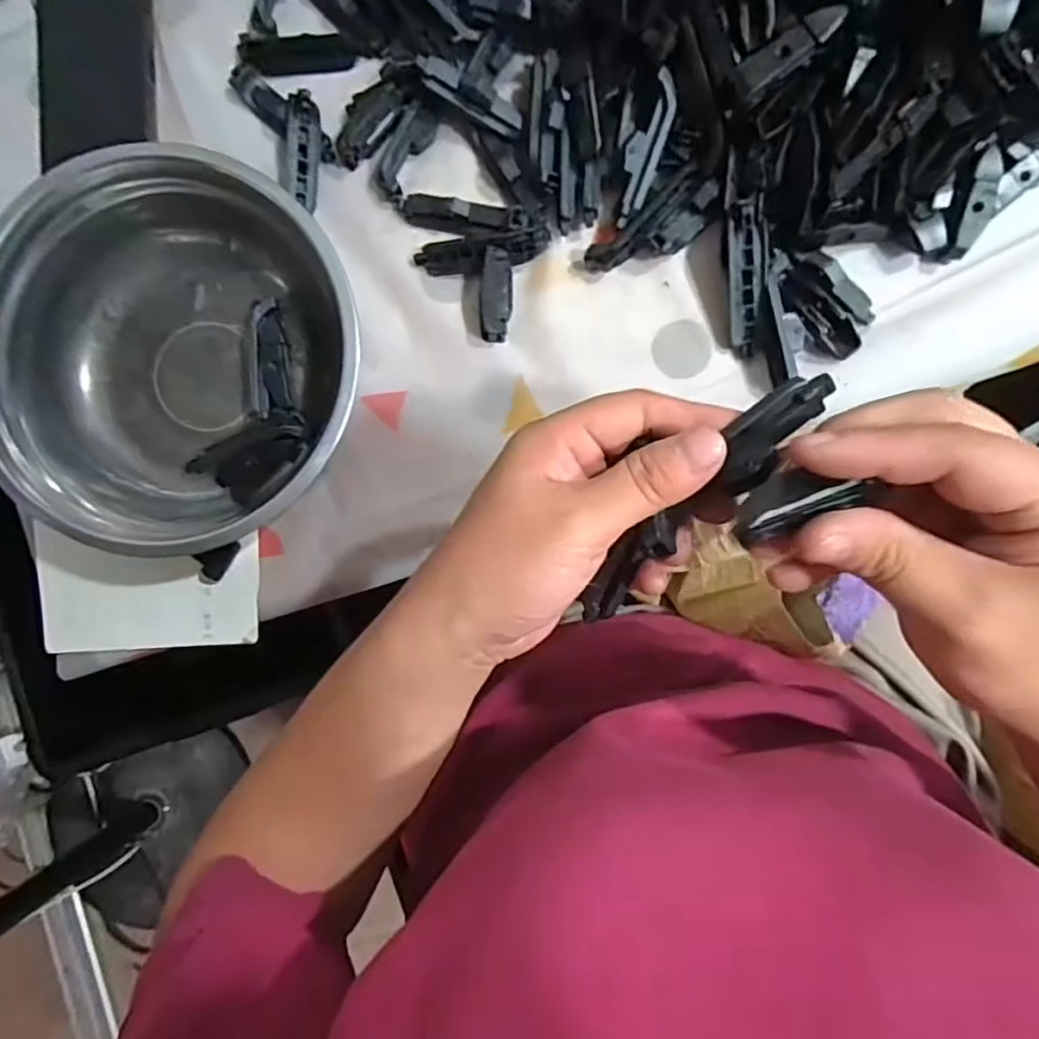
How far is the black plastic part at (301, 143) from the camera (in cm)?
37.4
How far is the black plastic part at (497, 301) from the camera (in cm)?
35.5
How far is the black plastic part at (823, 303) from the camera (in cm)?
32.8
